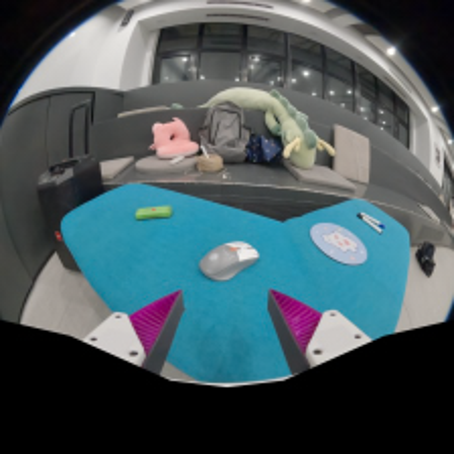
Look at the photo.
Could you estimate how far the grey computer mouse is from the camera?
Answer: 322 mm
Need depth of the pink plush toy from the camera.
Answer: 1119 mm
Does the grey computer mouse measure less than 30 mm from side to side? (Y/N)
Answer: N
